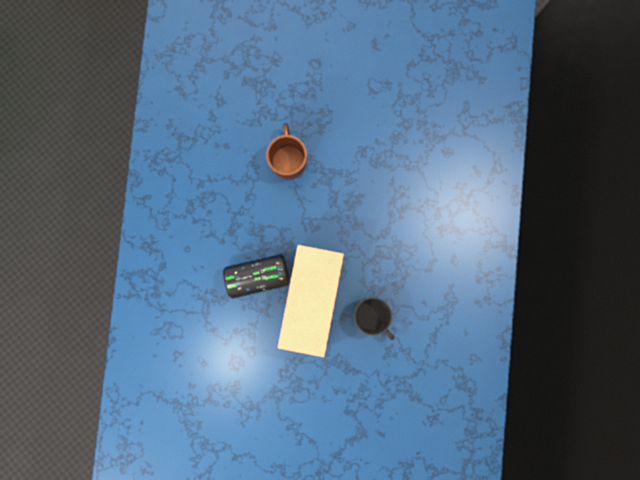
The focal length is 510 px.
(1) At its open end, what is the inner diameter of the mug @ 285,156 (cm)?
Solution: Approx. 7.2 cm
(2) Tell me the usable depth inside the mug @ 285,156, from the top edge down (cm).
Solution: Approx. 6.8 cm
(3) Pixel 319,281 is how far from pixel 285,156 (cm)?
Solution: Approx. 28.8 cm
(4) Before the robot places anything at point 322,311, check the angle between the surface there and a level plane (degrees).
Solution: Approx. 0°
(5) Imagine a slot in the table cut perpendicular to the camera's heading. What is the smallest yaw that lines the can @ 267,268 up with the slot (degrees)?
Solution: Approx. 13°
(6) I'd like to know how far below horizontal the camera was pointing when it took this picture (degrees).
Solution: Approx. 87°
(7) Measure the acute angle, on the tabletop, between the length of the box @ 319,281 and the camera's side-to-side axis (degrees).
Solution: Approx. 79°
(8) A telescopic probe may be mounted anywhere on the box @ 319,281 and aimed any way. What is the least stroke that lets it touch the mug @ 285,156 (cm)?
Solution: Approx. 14.0 cm
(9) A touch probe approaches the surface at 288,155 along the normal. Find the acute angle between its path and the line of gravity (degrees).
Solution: Approx. 0°
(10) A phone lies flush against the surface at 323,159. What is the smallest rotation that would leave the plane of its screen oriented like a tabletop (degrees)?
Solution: Approx. 0°
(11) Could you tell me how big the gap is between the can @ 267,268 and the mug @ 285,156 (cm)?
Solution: Approx. 15.4 cm
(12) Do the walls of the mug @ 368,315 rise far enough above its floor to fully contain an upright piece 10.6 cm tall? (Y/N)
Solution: N
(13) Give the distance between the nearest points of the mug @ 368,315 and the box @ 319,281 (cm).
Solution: Approx. 4.4 cm
